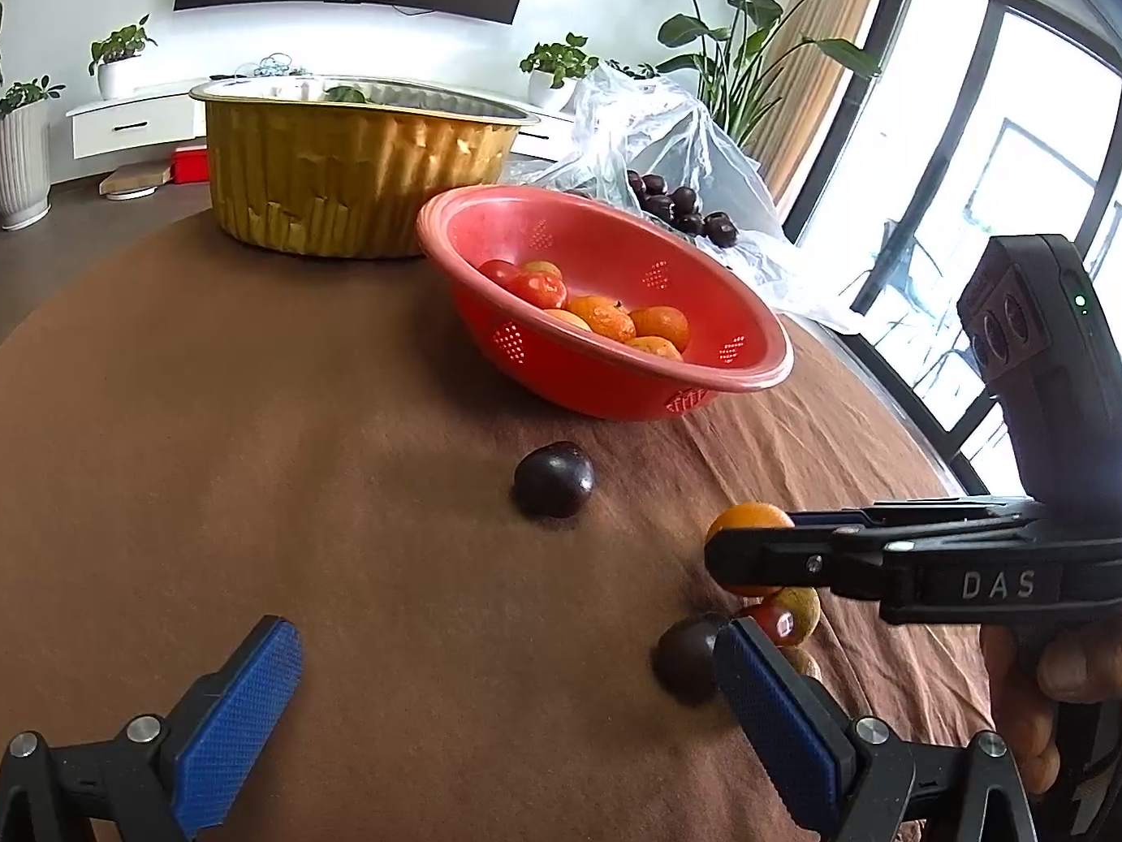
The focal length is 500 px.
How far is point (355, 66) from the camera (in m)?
1.426
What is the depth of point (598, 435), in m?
0.223
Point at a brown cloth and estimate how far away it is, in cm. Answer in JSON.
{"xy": [479, 811], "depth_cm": 11.0}
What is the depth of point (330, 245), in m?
0.258
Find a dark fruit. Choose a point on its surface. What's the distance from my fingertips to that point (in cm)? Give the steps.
Where the fingertips would meet: at (505, 611), depth: about 13.1 cm
Dark fruit: at (555, 477), depth: about 17.1 cm
Ahead = object depth - fingertip depth = 17.1 - 13.1 = 4.0 cm
Right of the fingertips: about 1.7 cm
Down from the fingertips: about -3.6 cm
Distance = sqrt(ahead^2 + right^2 + down^2) = sqrt(4.0^2 + 1.7^2 + (-3.6)^2) = 5.6 cm
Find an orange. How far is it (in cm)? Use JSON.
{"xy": [668, 324], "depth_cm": 24.6}
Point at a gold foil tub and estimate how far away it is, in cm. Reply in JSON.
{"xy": [312, 177], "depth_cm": 22.1}
